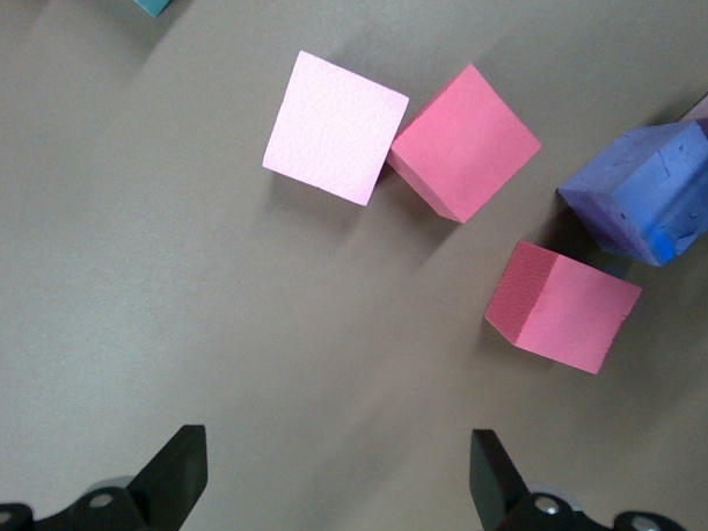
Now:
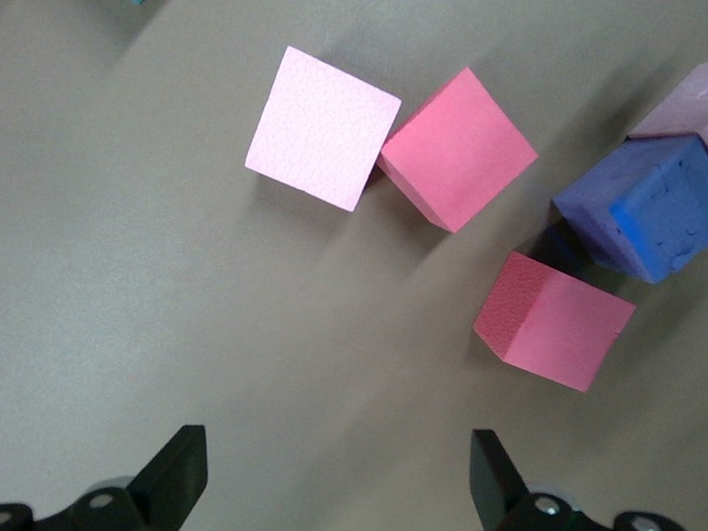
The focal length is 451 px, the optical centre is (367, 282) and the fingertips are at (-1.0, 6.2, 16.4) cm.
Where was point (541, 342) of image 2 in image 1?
[551, 326]
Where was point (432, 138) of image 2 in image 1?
[439, 132]
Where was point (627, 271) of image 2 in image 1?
[633, 256]
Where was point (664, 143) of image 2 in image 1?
[664, 129]
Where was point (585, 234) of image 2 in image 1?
[591, 221]
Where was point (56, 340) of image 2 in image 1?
[85, 340]
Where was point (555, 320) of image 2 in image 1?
[564, 304]
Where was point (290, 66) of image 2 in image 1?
[302, 70]
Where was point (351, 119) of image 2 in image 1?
[362, 118]
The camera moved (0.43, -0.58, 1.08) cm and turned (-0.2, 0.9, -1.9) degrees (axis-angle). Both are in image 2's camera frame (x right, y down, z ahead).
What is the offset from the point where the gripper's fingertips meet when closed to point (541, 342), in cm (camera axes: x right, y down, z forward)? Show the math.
Same point in image 1: (551, 326)
Lens distortion: small, but the shift is too small to rely on once the turn is undone
Estimated depth: about 26.2 cm
Right of the camera = (x - centre x) * depth / focal length = (541 - 367) * 26.2 / 451 = 10.1 cm
Down from the camera = (y - centre y) * depth / focal length = (342 - 282) * 26.2 / 451 = 3.5 cm
From the fingertips = (right, down, depth) - fingertips = (10.1, 3.5, 26.2) - (-1.0, 6.2, 16.4) = (11.1, -2.7, 9.8) cm
Between the fingers? no
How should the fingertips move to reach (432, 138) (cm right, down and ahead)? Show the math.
Same point in image 1: (439, 132)
Lens distortion: small
With the camera's turn undone = (439, 132) rotated by (0.2, -0.9, 1.9) degrees = (437, 133)
Parallax in x = 437 - 432 = 5 px, too small to triangulate
Estimated depth: about 22.5 cm
Right of the camera = (x - centre x) * depth / focal length = (432 - 367) * 22.5 / 451 = 3.2 cm
Down from the camera = (y - centre y) * depth / focal length = (138 - 282) * 22.5 / 451 = -7.2 cm
From the fingertips = (right, down, depth) - fingertips = (3.2, -7.2, 22.5) - (-1.0, 6.2, 16.4) = (4.2, -13.4, 6.1) cm
Between the fingers? no
